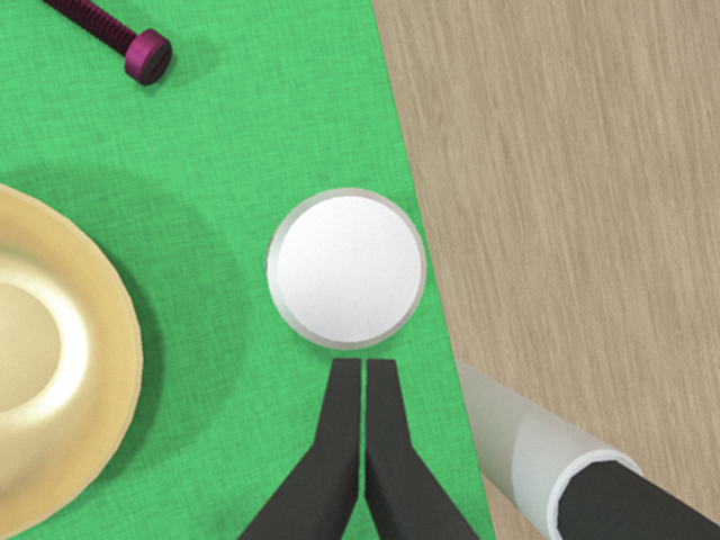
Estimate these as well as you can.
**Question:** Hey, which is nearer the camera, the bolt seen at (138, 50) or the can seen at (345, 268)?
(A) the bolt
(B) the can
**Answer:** B

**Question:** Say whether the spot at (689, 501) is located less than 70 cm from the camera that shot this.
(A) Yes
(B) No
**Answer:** B

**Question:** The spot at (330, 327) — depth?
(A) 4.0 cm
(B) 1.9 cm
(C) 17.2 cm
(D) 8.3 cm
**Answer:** C

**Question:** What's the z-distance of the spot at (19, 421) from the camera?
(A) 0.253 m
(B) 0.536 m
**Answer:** A

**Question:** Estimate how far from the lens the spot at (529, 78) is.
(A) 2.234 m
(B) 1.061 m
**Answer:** B

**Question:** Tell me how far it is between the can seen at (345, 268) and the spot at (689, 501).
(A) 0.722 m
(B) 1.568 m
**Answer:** B

